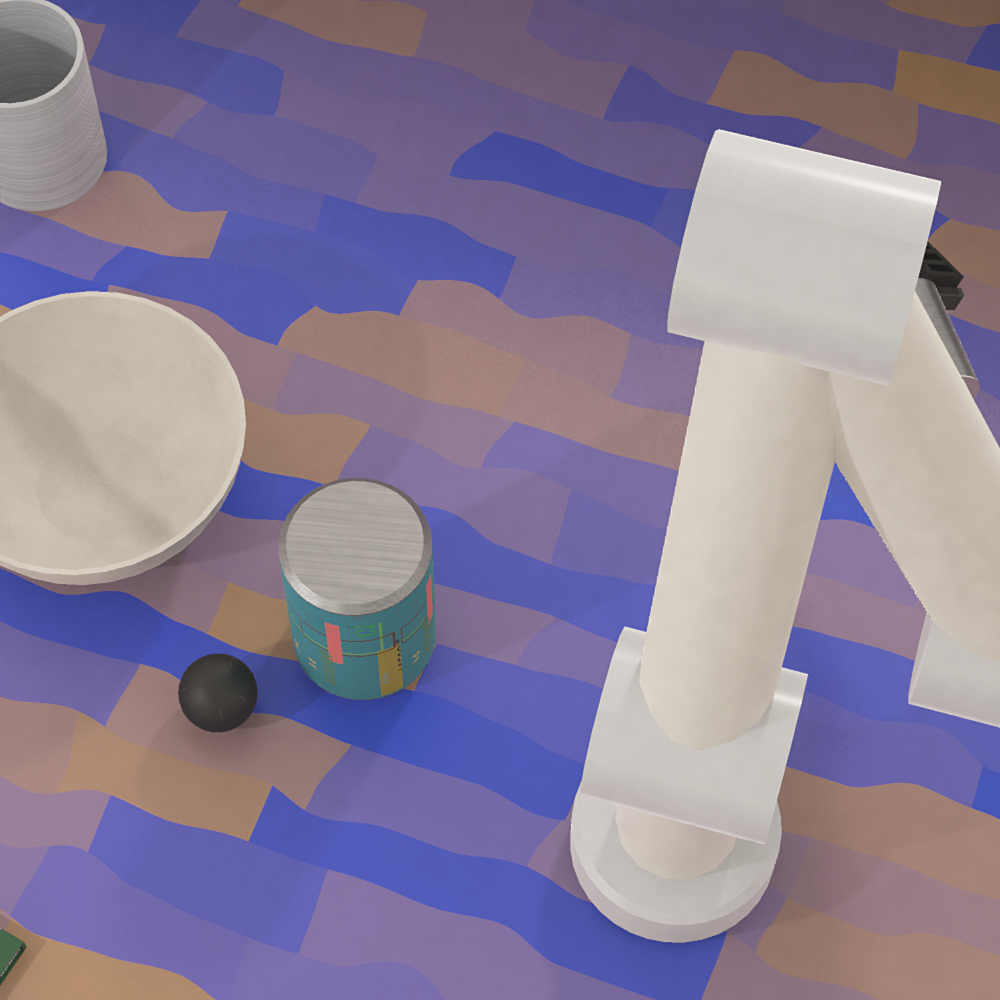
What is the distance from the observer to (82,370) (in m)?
1.33

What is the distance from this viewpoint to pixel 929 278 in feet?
3.94

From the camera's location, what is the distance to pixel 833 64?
4.775 ft

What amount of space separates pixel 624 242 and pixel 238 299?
0.22 m

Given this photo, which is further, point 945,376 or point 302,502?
point 302,502

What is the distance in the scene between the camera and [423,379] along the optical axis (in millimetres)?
1353

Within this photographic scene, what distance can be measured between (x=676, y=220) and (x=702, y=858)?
0.41m

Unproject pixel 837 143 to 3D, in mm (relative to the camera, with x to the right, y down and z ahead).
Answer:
(195, -206, 1429)

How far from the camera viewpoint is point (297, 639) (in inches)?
48.65

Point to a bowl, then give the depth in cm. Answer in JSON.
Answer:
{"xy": [110, 436], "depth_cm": 133.1}

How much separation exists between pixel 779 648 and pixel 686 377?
1.131 feet

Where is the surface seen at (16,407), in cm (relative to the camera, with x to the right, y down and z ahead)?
(-25.9, -4.9, 132.1)

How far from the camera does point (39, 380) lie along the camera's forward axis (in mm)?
1324

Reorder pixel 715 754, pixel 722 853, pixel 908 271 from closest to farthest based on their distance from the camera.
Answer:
1. pixel 908 271
2. pixel 715 754
3. pixel 722 853

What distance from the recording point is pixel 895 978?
1197mm

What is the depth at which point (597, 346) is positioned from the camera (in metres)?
1.36

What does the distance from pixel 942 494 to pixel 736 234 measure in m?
0.15

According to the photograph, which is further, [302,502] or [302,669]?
[302,669]
